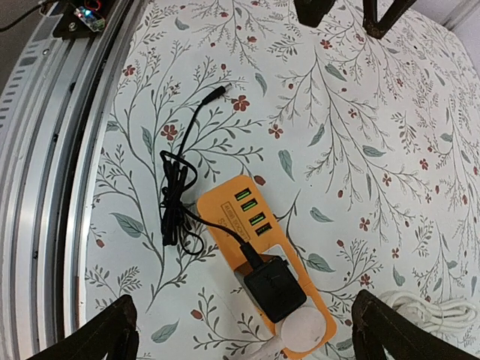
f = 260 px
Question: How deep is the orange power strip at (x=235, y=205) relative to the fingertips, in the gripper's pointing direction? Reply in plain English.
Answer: 0.104 metres in the pointing direction.

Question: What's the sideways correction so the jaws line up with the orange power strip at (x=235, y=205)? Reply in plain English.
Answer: From here, 0.005 metres left.

